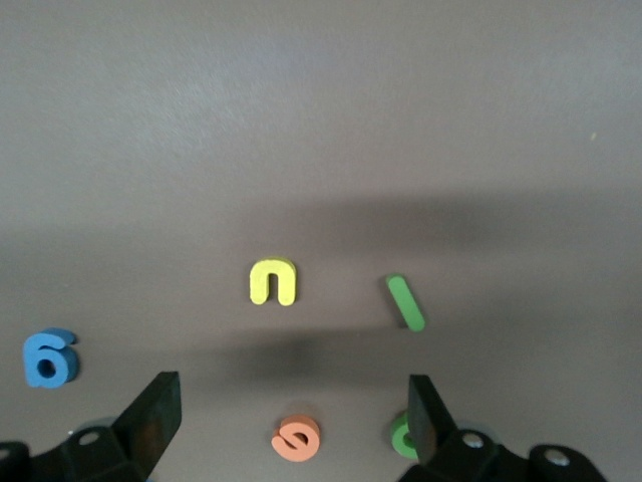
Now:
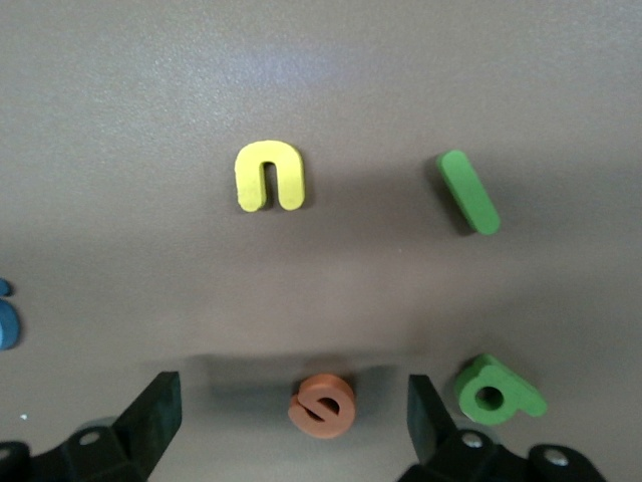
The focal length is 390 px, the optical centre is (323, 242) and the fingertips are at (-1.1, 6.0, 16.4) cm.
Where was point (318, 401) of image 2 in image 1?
[293, 434]
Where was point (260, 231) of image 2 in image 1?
[262, 316]
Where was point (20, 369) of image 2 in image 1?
[74, 396]
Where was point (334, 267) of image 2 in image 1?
[311, 342]
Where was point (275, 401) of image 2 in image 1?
[262, 431]
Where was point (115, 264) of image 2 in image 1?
[156, 328]
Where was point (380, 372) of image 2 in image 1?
[338, 417]
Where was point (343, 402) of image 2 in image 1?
[311, 436]
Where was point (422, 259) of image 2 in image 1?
[372, 341]
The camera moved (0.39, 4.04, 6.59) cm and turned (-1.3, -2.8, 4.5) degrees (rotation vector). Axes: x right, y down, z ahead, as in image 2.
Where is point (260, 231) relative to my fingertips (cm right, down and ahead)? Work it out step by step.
Same point in image 1: (262, 316)
Lens distortion: small
With the camera's turn undone = (262, 316) rotated by (1.3, 2.8, -4.5) degrees = (287, 310)
Shift in y = 310 − 231 = 79 px
Pixels from centre = 310 − 242 = 68 px
Depth = (focal length × move down − pixels from centre × move ahead) ÷ shift = (390 × 4.04 − 68 × 6.59) ÷ 79 = (1575.6 − 448.12) ÷ 79 = 1127.48 ÷ 79 = 14.3 cm
Right of the camera = (x − centre x) × depth ÷ focal length = (260 − 323) × 14.3 ÷ 390 = -2.3 cm
Down from the camera = (y − centre y) × depth ÷ focal length = (231 − 242) × 14.3 ÷ 390 = -0.4 cm
From the fingertips = (right, down, depth) − fingertips = (-2.3, -0.4, 14.3) − (-1.1, 6.0, 16.4) = (-1.2, -6.4, -2.1) cm
Is that point where the fingertips would close? no
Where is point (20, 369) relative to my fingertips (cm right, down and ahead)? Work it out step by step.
Same point in image 1: (74, 396)
Lens distortion: small
With the camera's turn undone = (74, 396) rotated by (1.3, 2.8, -4.5) degrees = (114, 399)
Shift in x = 114 − 20 = 94 px
Pixels from centre = 114 − 323 = -209 px
Depth = (focal length × move right − pixels from centre × move ahead) ÷ shift = (390 × 0.39 − (-209) × 6.59) ÷ 94 = (152.1 − (-1377.31)) ÷ 94 = 1529.41 ÷ 94 = 16.3 cm
Right of the camera ≈ -12.8 cm
Down from the camera ≈ 5.4 cm
From the fingertips = (right, down, depth) − fingertips = (-12.8, 5.4, 16.3) − (-1.1, 6.0, 16.4) = (-11.7, -0.6, -0.1) cm
Is that point where the fingertips would close? no
